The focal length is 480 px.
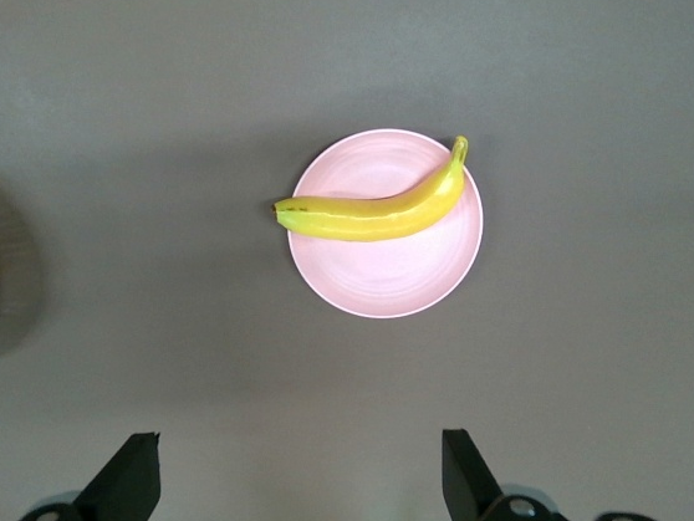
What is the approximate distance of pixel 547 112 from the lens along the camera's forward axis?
482 mm

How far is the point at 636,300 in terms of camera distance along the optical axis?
54.7cm

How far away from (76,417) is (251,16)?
0.512 m

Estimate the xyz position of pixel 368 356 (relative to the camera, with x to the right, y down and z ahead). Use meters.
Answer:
(0.025, 0.112, 0.564)

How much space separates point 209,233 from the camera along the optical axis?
51.5cm

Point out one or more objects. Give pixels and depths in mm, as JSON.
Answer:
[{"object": "plate", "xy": [386, 282], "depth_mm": 523}, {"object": "banana", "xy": [378, 212], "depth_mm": 469}]

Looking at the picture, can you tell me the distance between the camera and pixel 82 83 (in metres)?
0.465

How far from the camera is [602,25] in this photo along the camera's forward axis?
0.458m

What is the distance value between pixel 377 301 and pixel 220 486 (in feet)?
1.104

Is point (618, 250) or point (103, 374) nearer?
point (618, 250)

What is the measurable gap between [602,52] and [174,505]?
73.0cm

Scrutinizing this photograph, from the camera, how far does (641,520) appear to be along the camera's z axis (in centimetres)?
9.7

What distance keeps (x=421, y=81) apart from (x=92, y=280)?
0.412m

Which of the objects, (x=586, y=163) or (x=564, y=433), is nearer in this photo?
(x=586, y=163)

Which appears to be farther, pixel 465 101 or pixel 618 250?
pixel 618 250

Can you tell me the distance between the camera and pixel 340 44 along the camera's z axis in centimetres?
45.9

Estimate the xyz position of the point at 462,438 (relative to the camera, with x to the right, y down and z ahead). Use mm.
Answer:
(33, 51, 138)

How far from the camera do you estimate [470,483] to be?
117 millimetres
